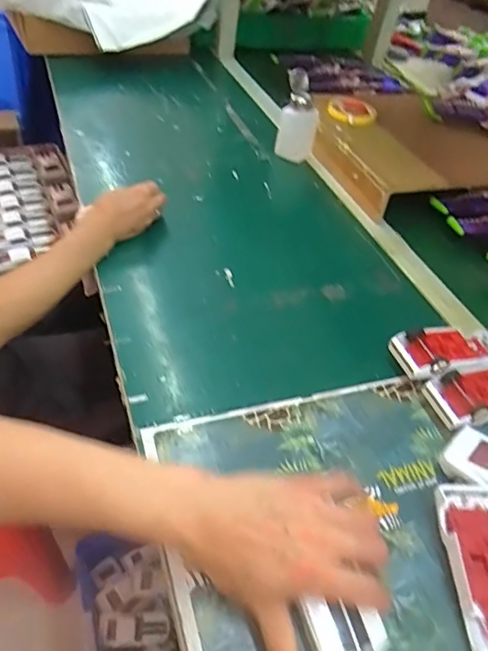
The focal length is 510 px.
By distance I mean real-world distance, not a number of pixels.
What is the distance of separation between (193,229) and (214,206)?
71mm

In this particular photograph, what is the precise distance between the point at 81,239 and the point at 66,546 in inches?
31.13

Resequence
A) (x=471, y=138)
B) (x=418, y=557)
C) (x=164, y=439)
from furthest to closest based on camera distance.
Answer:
(x=471, y=138) > (x=164, y=439) > (x=418, y=557)

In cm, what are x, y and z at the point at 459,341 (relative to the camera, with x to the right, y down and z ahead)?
(24.1, 1.8, 57.3)

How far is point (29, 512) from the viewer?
33.2cm

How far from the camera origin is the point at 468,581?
38.6cm

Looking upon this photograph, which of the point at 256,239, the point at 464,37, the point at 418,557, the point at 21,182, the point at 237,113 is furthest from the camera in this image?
the point at 464,37

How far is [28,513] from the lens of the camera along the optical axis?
33.2 cm

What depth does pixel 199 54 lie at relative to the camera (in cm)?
126.5

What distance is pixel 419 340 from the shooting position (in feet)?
1.881

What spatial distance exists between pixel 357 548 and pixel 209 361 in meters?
0.254

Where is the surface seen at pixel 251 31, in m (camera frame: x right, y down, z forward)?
(0.018, -0.743, 1.293)

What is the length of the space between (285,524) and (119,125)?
831mm

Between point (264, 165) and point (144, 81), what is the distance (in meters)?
0.363

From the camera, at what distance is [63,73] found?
1.124m

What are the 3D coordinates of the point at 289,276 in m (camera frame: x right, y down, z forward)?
(0.059, -0.064, 0.664)

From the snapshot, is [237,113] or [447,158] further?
[237,113]

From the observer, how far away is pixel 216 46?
4.163 feet

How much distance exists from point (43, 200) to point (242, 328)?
757 mm

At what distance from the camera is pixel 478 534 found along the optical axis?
41.3cm

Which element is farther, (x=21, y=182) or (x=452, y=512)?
(x=21, y=182)

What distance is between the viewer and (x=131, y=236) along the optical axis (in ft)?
2.240

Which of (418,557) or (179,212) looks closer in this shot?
(418,557)
